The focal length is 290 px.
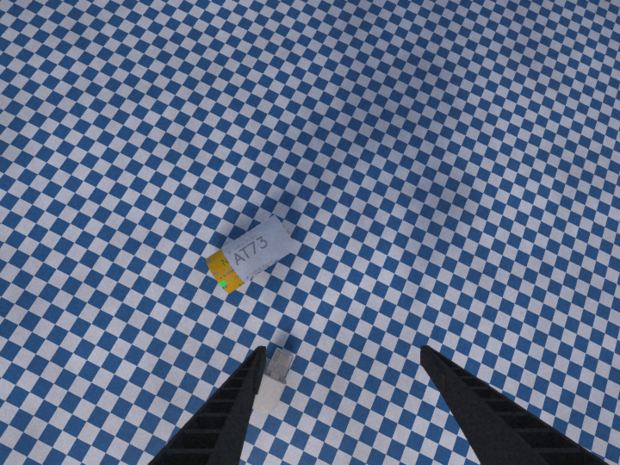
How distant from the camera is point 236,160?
0.208 metres

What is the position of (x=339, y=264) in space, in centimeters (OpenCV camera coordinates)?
(2.0, 2.2, 19.9)

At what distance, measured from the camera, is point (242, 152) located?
0.210m

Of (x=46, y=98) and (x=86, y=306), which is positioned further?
(x=46, y=98)

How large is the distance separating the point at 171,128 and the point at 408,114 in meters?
0.177

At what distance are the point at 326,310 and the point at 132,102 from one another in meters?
0.203

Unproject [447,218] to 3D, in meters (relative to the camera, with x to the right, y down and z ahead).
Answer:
(0.100, -0.010, 0.212)

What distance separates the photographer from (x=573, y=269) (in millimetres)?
212

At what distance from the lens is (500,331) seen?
0.652 ft

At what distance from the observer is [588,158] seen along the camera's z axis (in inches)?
9.07

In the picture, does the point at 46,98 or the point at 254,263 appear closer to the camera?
the point at 254,263

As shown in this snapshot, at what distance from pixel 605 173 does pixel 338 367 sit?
25.5 centimetres

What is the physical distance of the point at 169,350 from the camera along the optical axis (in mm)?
181

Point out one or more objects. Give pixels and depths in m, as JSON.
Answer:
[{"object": "plug", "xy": [273, 382], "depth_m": 0.171}, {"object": "battery", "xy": [251, 254], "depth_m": 0.171}]

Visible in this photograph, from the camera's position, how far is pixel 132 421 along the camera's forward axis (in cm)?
17.2

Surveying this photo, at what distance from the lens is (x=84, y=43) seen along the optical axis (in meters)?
0.217

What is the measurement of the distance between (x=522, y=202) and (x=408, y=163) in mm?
91

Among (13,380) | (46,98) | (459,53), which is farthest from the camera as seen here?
(459,53)
